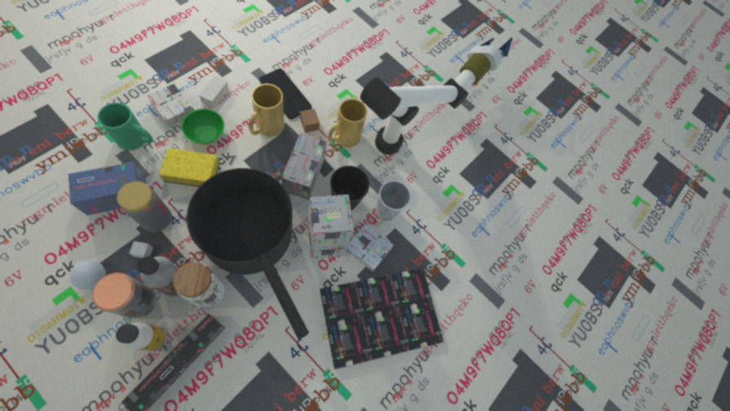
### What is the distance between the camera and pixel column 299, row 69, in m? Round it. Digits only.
1.05

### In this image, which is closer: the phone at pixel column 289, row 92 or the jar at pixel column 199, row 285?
jar

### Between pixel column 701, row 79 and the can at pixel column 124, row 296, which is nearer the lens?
can at pixel column 124, row 296

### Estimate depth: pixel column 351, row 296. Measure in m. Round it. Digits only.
0.83

